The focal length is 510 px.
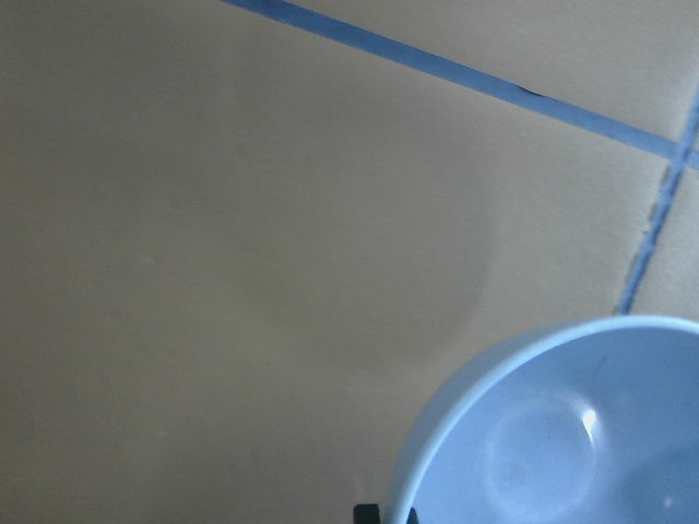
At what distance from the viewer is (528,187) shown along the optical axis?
279mm

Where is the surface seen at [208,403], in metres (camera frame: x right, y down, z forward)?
(-0.076, 0.074, 0.271)

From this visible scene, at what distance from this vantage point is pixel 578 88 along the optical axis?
276mm

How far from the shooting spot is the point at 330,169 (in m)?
0.264

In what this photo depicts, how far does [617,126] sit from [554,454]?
0.184 m

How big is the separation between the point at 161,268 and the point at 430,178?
0.486ft

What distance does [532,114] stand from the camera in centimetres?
27.4

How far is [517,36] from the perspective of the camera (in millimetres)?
268

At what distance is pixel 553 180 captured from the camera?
28.1cm

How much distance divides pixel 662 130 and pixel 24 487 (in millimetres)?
397

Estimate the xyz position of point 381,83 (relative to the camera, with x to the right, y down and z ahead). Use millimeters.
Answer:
(16, -94, 262)

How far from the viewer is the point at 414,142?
268 millimetres

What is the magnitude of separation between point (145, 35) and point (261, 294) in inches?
5.45

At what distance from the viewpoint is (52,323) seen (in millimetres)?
256

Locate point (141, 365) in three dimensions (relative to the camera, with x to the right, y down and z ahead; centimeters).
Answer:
(-10.8, 5.2, 26.4)

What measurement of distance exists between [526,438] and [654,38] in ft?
0.752

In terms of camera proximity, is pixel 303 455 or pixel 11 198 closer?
pixel 11 198

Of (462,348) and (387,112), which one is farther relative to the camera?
(462,348)

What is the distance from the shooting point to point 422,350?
283 millimetres

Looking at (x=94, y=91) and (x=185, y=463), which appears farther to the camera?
(x=185, y=463)

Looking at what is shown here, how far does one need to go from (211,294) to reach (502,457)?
159 mm
